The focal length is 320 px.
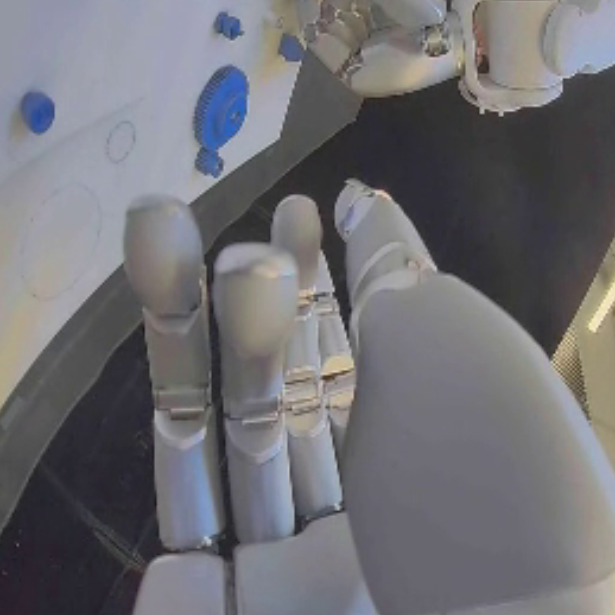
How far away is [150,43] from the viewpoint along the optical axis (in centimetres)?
16.6

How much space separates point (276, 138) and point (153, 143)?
0.235 m

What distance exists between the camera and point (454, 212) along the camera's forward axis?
1.072 metres

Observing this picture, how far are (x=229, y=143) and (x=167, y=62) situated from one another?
135mm

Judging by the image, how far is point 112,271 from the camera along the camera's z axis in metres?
0.247

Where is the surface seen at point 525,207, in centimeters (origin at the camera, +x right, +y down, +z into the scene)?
(78.8, -30.9, 97.0)

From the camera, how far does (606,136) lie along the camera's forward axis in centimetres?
77.3

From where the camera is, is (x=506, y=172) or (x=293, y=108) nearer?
(x=293, y=108)

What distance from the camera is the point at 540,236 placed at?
98.4 cm

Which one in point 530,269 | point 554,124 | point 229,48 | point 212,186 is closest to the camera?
point 229,48

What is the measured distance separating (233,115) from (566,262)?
4.229 ft

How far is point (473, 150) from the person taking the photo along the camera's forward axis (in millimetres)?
967

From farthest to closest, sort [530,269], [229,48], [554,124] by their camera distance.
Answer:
[530,269] > [554,124] > [229,48]

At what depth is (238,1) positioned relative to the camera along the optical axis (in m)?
0.209

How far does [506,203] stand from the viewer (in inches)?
39.01

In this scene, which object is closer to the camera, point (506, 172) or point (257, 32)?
point (257, 32)

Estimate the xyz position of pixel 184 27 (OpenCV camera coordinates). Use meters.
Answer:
(-0.091, -0.145, 0.182)

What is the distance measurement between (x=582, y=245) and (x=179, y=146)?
1360 millimetres

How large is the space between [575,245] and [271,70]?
1246mm

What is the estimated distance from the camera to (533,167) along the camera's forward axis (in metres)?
0.913

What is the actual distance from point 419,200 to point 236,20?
3.333 feet

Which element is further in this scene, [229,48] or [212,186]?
[212,186]

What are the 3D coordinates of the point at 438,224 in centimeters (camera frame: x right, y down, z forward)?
(47.7, -25.4, 110.8)
